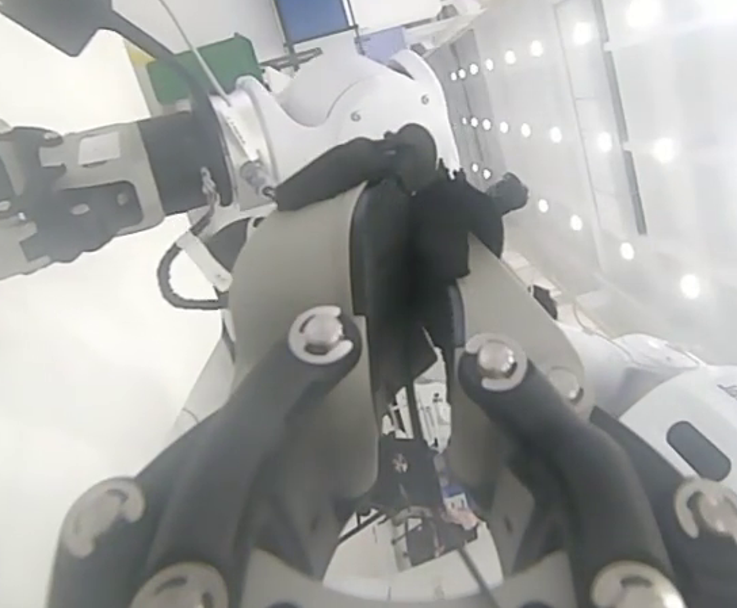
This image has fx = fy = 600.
Q1. Along the viewing direction, how far away is pixel (287, 33)?
A1. 212.6 inches

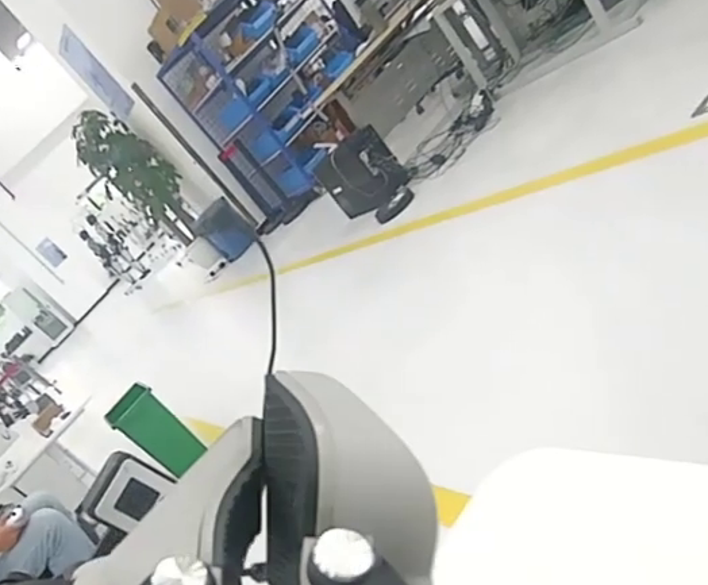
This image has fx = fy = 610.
Q2. Along the viewing direction, how far away is pixel (4, 111)?
A2. 253.1 inches

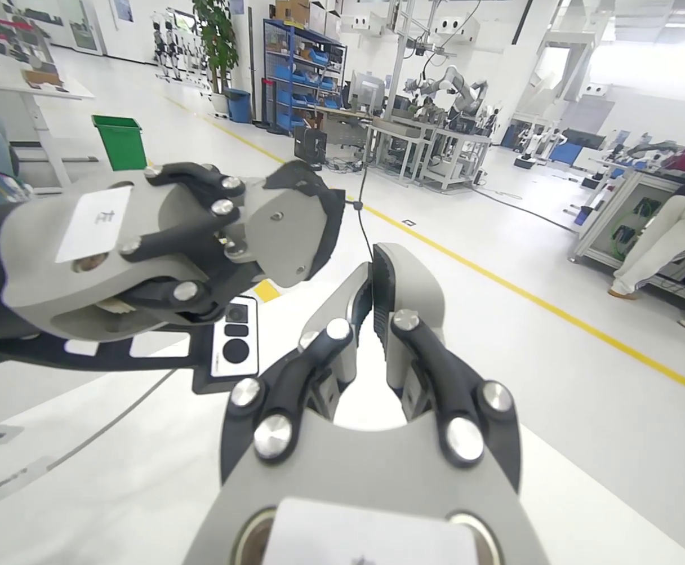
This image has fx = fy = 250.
Q3. Along the viewing direction, how far away is pixel (613, 68)?
A3. 150.2 inches

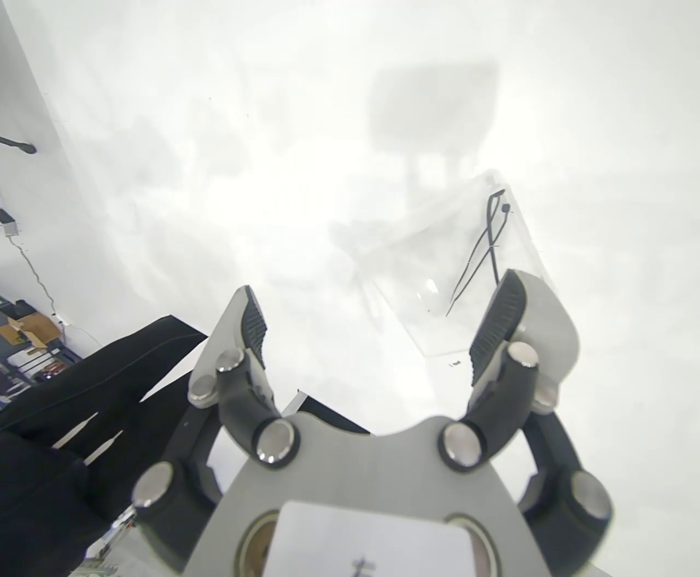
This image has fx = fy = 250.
Q4. Along the viewing direction, how far away is pixel (423, 204)?
A4. 6.5 inches

